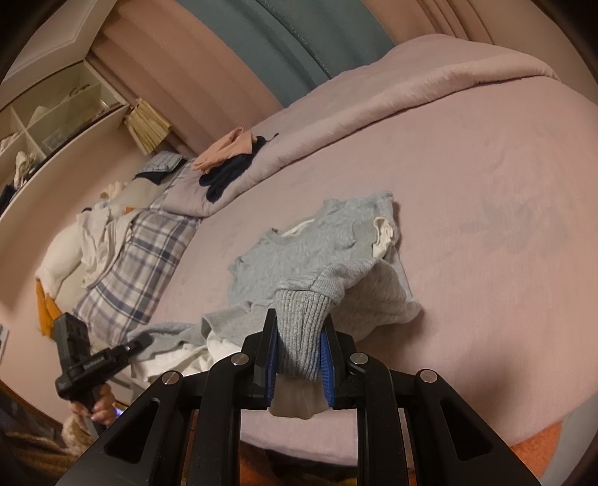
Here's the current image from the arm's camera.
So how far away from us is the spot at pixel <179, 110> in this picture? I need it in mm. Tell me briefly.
Roughly 1284 millimeters from the viewpoint.
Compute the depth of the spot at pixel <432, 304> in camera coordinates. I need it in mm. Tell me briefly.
Somewhere near 213 millimeters.
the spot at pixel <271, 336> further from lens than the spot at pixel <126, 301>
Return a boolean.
false
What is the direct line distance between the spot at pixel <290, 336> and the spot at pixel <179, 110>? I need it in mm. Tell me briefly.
Close to 1851 millimeters.
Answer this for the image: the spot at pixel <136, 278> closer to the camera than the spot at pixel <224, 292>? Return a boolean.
false
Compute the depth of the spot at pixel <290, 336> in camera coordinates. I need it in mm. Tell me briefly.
About 97 millimeters from the camera.
